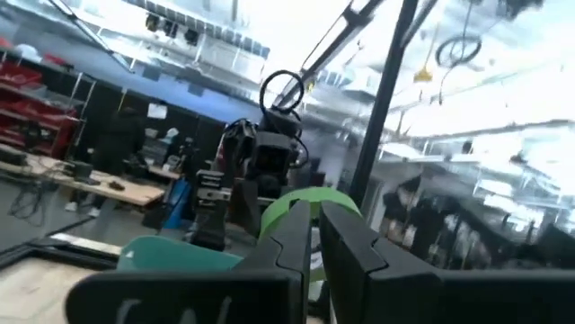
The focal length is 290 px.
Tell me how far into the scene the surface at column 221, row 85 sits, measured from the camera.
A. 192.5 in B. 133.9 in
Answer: A. 192.5 in
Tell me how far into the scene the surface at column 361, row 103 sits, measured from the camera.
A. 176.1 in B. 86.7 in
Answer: A. 176.1 in
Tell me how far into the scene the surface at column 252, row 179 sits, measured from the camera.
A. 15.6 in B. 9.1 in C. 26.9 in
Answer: A. 15.6 in
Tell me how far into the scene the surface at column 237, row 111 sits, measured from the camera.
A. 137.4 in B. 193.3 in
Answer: B. 193.3 in
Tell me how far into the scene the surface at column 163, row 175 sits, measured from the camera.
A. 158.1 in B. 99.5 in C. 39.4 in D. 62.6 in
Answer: A. 158.1 in
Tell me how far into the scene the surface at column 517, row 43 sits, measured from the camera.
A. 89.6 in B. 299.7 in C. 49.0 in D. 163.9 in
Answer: A. 89.6 in
